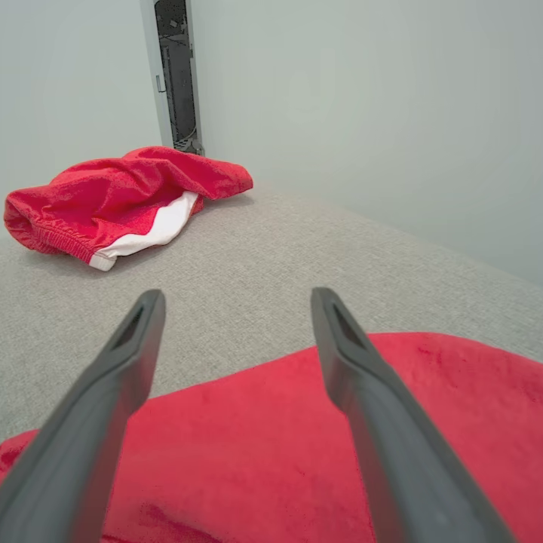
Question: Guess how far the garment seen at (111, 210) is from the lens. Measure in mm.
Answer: ~402 millimeters.

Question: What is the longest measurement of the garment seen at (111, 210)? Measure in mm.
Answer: ~236 millimeters.

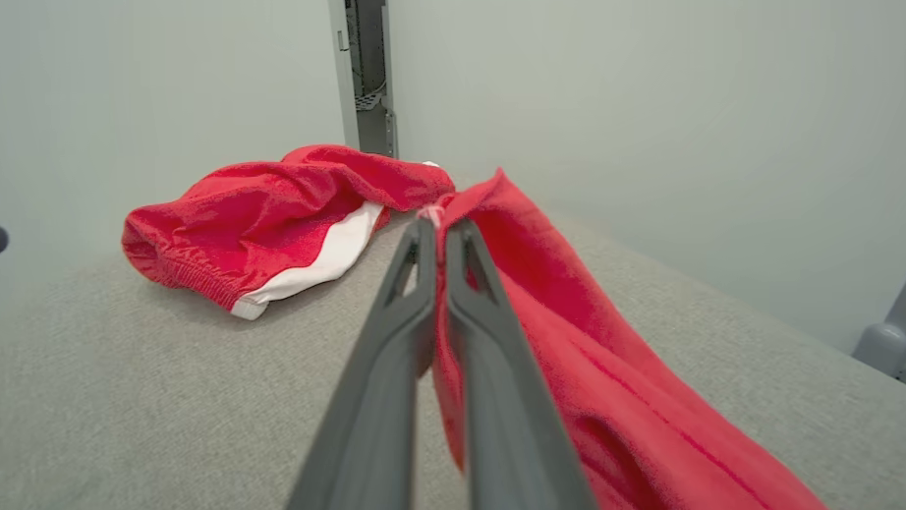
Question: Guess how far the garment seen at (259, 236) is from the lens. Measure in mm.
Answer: ~390 millimeters.

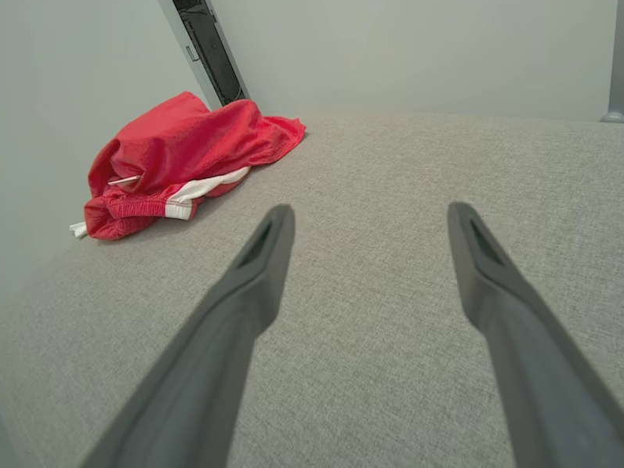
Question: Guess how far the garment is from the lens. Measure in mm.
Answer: ~400 millimeters.

